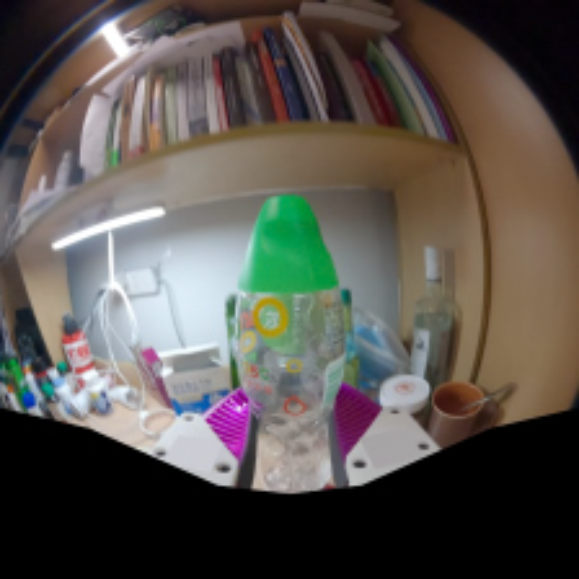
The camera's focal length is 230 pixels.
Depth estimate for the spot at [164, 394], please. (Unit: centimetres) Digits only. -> 39.8
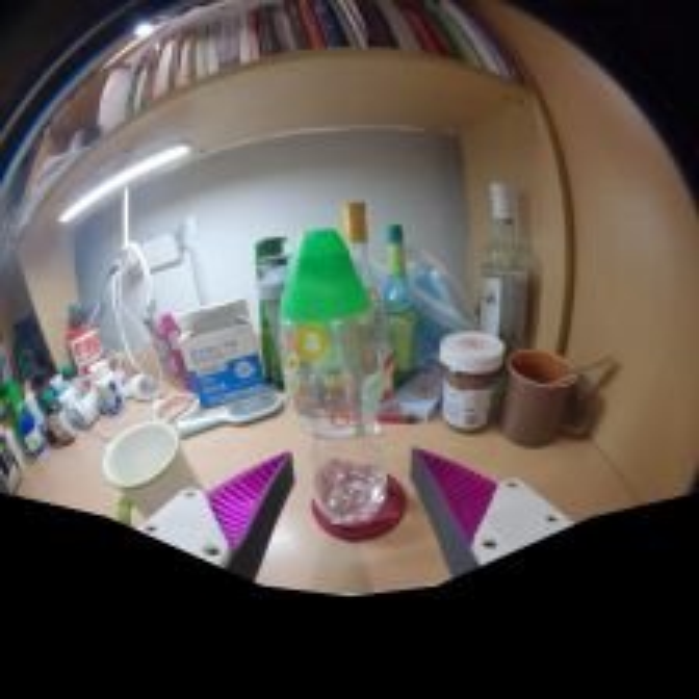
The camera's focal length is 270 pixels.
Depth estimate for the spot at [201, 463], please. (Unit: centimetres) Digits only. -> 29.1
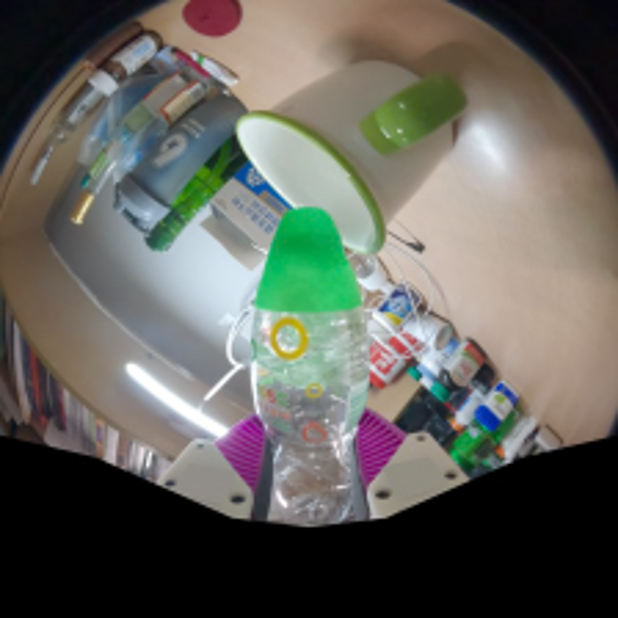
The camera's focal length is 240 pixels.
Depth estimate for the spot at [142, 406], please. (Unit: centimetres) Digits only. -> 29.4
